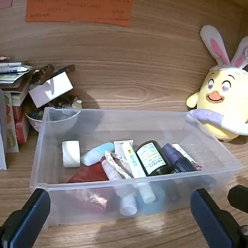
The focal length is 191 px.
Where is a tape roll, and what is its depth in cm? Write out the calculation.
Position in the image: (71, 153)
Opposite edges: (70, 140), (72, 167)
Span in the image = sqrt((72 - 70)^2 + (167 - 140)^2) = 27 px
True span ≈ 3.8 cm
Distance from the camera = focal length * true span / span in the image = 191 * 3.8 / 27 = 26.9 cm
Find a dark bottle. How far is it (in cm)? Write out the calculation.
Position in the image: (153, 159)
Opposite edges: (142, 167), (164, 154)
Span in the image = sqrt((164 - 142)^2 + (167 - 154)^2) = 26 px
True span ≈ 3.5 cm
Distance from the camera = focal length * true span / span in the image = 191 * 3.5 / 26 = 25.7 cm
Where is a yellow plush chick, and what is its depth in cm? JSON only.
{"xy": [226, 103], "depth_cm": 35.7}
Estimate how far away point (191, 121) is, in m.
0.333
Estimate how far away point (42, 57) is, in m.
0.329
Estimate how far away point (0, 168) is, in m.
0.259
